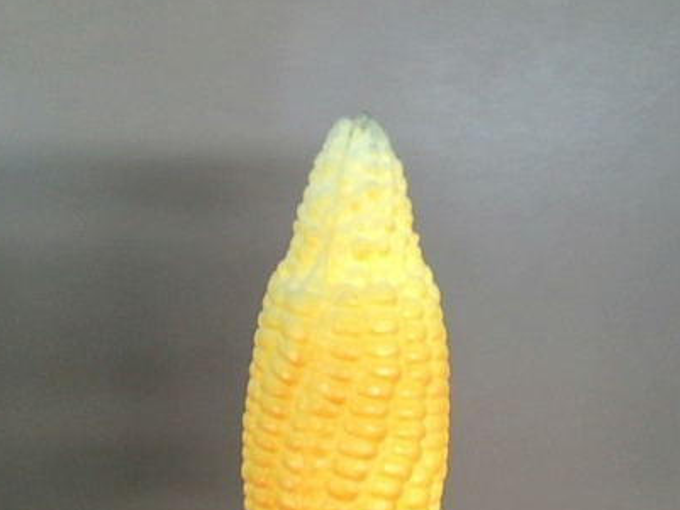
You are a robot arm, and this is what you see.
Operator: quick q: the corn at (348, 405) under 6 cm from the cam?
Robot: No
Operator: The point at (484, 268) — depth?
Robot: Approx. 37.6 cm
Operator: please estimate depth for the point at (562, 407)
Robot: Approx. 38.6 cm
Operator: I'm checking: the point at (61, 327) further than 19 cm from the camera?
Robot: Yes
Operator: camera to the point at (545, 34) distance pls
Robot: Approx. 35.5 cm
